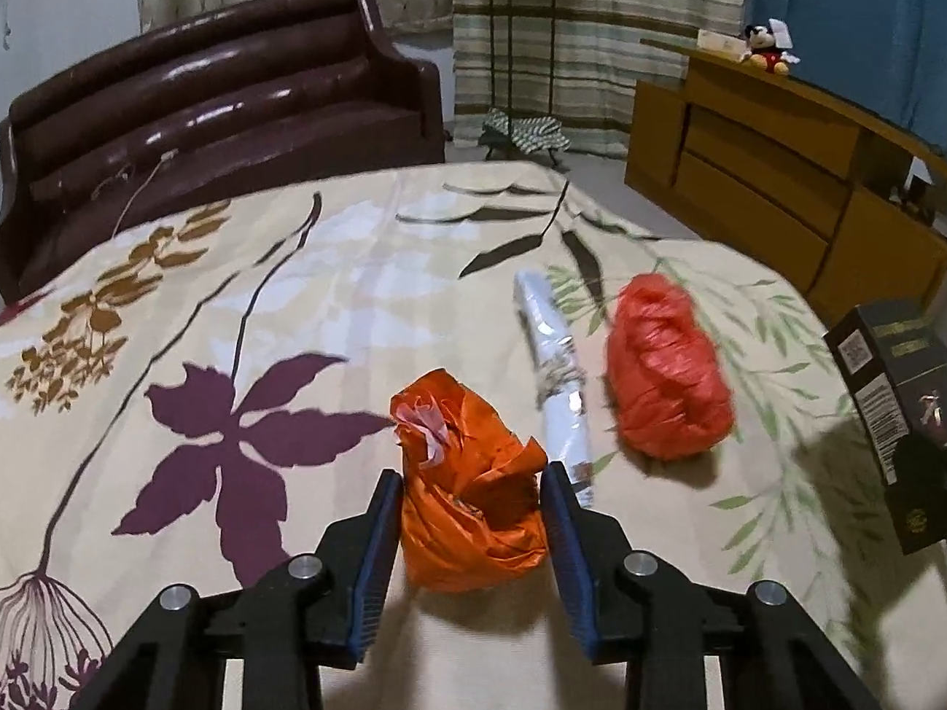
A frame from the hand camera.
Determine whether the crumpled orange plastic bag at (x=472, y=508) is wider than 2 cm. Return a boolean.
true
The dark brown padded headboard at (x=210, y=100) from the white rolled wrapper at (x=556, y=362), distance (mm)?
2069
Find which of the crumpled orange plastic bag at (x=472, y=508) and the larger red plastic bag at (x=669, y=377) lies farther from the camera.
larger red plastic bag
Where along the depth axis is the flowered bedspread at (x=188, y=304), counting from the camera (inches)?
9.4
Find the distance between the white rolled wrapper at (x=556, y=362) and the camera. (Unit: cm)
17.9
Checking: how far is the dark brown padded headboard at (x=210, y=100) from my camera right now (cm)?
142.7
